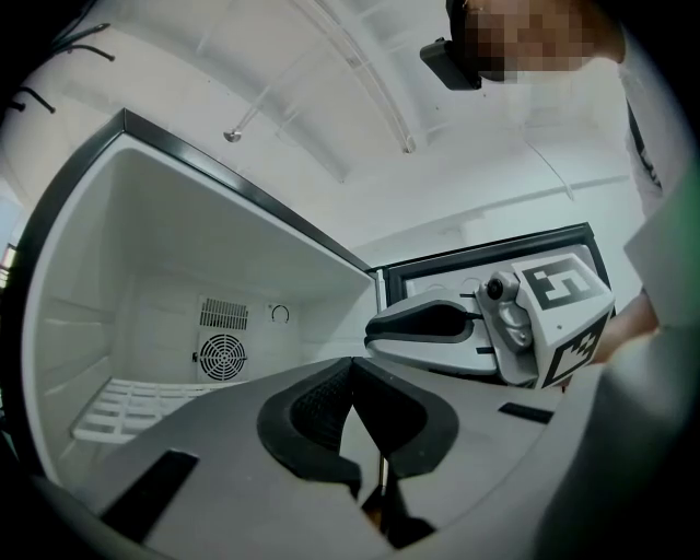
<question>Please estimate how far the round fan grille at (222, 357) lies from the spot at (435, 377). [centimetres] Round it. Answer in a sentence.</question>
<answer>The round fan grille at (222, 357) and the spot at (435, 377) sit about 34 centimetres from each other.</answer>
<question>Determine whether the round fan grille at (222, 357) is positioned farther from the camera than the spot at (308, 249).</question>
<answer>yes</answer>
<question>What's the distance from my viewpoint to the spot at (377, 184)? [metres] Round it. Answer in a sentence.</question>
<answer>From the lens, the spot at (377, 184) is about 2.58 metres away.</answer>
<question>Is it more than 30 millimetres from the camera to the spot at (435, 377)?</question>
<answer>yes</answer>
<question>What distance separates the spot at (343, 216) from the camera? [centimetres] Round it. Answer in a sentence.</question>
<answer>Looking through the camera, the spot at (343, 216) is about 288 centimetres away.</answer>
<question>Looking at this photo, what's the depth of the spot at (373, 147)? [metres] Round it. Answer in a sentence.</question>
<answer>From the viewpoint of this photo, the spot at (373, 147) is 2.33 metres away.</answer>
